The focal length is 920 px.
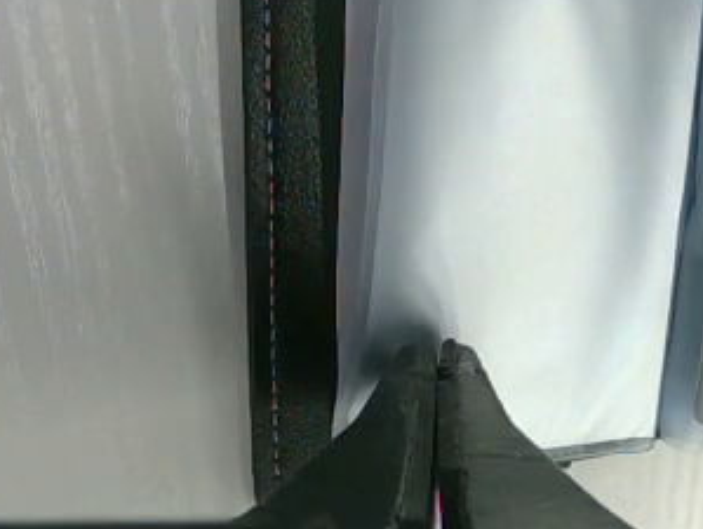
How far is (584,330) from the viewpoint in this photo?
0.156m

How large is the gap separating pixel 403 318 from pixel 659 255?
47 millimetres

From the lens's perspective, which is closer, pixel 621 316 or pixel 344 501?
pixel 344 501

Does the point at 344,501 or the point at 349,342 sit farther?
the point at 349,342

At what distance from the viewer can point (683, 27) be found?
0.143 metres

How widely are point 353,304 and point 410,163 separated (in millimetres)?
23

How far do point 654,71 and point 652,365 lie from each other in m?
0.053

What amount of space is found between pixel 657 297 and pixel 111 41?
0.324 ft

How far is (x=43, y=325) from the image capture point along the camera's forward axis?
13.3cm

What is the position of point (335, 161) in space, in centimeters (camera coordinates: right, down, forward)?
(-0.2, -1.5, 13.4)

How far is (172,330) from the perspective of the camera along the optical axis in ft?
0.457

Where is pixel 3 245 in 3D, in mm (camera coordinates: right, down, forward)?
(-47, -3, 128)

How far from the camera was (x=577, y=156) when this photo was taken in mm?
144

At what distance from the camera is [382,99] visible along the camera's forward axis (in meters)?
0.133

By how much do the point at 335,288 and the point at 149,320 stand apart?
2.8 cm

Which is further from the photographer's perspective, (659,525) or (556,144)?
(659,525)

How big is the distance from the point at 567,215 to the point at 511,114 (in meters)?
0.020

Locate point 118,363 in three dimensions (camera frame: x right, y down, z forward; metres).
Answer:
(-0.034, 0.014, 0.138)

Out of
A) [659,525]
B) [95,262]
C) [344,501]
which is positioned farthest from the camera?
[659,525]

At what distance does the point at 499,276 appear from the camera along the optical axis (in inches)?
5.82

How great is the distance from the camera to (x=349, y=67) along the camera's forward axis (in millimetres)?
130

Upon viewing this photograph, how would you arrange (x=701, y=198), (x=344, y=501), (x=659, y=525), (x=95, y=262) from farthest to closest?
(x=659, y=525) → (x=701, y=198) → (x=95, y=262) → (x=344, y=501)

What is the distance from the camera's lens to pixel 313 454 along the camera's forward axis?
0.493 feet
